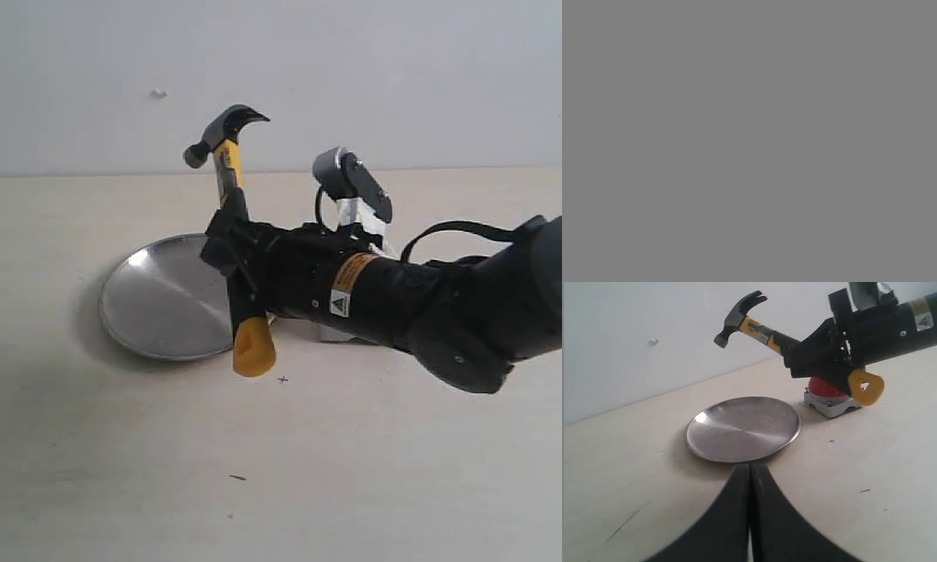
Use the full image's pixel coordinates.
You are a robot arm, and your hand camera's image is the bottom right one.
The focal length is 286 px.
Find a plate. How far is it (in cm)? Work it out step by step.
Location: (741, 428)
Edges: (686, 441), (799, 418)
Size in the image = √((799 − 686)² + (441 − 418)²) = 115 px
True size ≈ 19.9 cm
Depth = focal length × true size / size in the image = 286 × 19.9 / 115 = 49.5 cm
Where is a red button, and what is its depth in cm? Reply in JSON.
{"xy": [823, 388], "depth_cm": 51.1}
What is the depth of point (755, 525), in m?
0.092
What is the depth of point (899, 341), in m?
0.264
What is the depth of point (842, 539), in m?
0.309
